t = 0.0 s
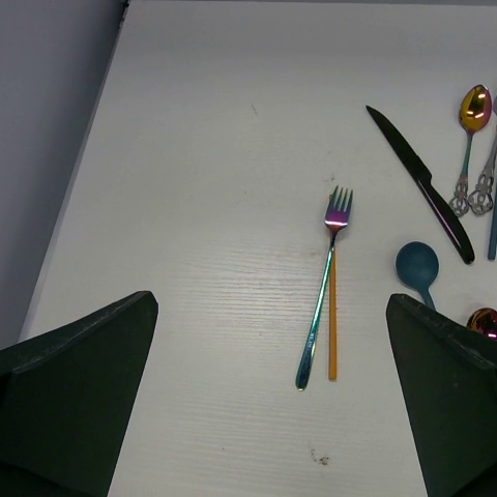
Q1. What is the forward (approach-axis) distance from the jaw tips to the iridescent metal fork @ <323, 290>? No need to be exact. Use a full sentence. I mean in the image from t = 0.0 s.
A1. The approach-axis offset between the TCP and the iridescent metal fork @ <323, 290> is 5 inches.

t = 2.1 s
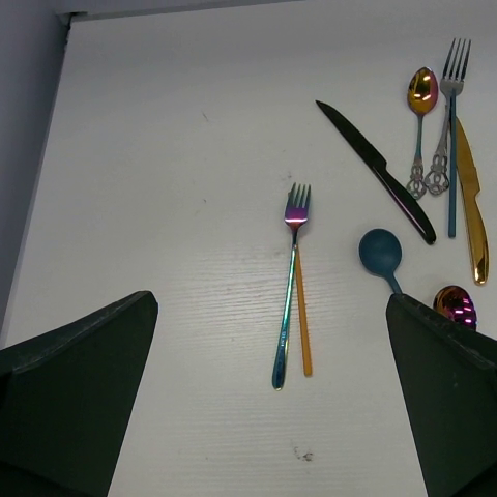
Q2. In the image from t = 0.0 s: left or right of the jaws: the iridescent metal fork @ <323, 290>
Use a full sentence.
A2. With the gripper as reference, the iridescent metal fork @ <323, 290> sits to the right.

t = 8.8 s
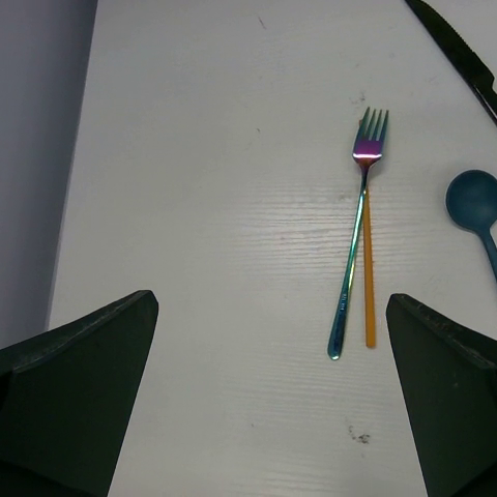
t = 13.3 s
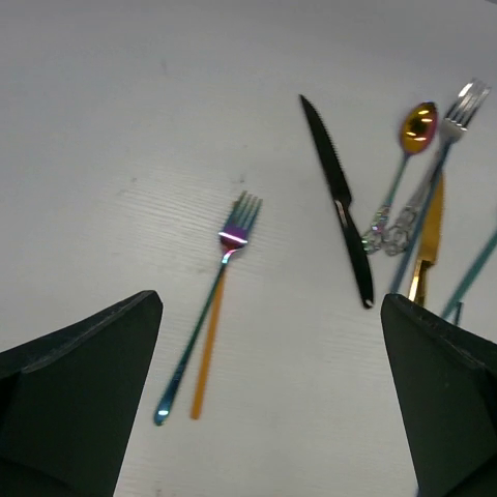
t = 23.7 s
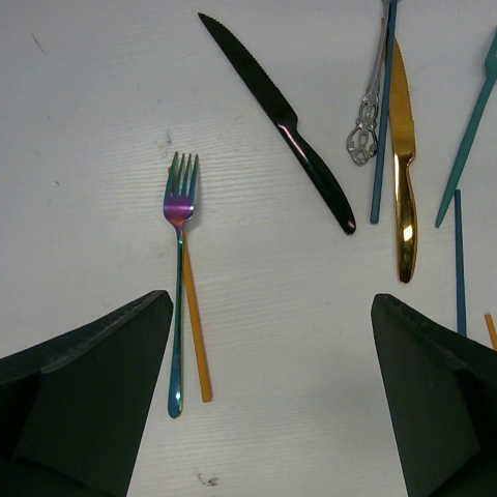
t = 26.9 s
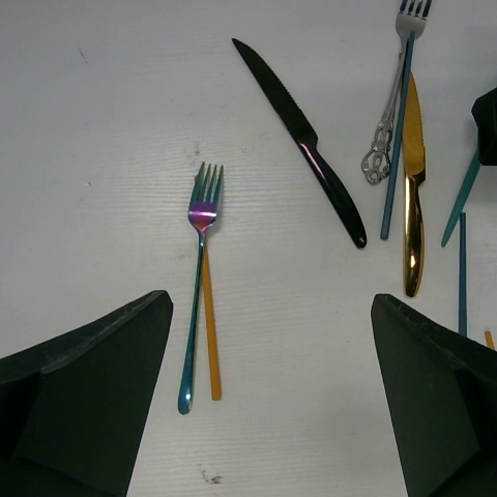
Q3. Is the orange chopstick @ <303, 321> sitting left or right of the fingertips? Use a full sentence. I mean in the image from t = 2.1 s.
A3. The orange chopstick @ <303, 321> is positioned to the gripper's right.

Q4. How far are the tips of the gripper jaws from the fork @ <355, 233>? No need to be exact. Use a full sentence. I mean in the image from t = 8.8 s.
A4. The gap between the jaw tips and the fork @ <355, 233> is about 7 inches.

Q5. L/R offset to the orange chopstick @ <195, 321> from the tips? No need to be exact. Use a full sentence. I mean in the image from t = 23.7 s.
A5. Measured sideways from the fingers, the position of the orange chopstick @ <195, 321> is 3 inches left.

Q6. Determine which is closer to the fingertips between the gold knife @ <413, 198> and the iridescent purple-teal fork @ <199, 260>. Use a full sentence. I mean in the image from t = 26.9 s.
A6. Of the gold knife @ <413, 198> and the iridescent purple-teal fork @ <199, 260>, the fingers are closer to the iridescent purple-teal fork.

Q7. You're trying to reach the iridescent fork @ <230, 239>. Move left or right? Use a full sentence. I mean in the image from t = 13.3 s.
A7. Relative to my fingers, the iridescent fork @ <230, 239> is on my left.

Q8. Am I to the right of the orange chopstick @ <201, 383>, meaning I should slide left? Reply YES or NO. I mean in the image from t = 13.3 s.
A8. YES.

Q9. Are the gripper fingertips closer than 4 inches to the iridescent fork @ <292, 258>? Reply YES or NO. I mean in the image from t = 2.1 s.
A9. NO.

